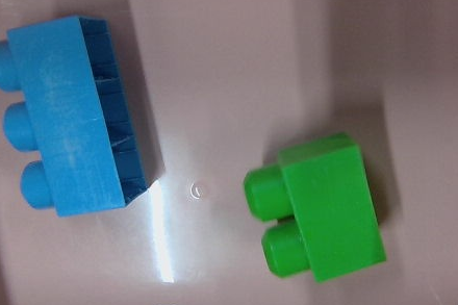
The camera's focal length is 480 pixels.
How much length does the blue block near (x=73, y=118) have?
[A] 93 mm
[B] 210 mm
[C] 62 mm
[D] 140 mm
A
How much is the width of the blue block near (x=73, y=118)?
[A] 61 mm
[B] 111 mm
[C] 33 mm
A
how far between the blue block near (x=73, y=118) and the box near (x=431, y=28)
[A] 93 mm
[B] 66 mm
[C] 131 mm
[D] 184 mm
D
